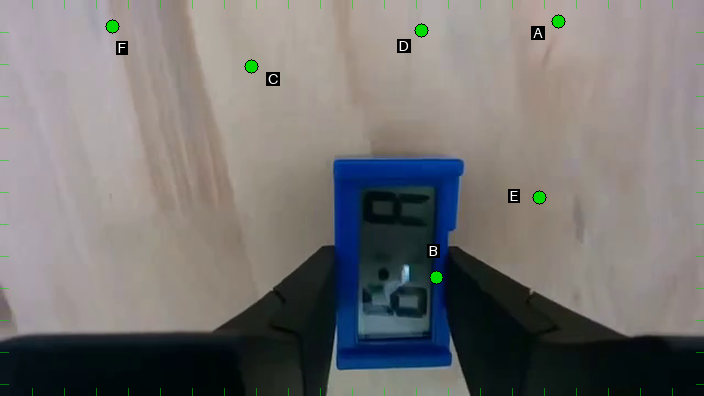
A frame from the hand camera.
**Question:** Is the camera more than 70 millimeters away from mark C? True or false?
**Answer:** True

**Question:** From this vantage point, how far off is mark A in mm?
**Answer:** 100 millimeters

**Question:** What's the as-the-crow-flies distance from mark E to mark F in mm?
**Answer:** 142 millimeters

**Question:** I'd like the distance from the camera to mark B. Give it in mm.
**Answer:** 99 millimeters

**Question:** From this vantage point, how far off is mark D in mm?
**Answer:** 103 millimeters

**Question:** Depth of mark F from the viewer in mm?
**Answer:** 109 millimeters

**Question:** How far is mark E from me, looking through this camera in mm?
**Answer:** 109 millimeters

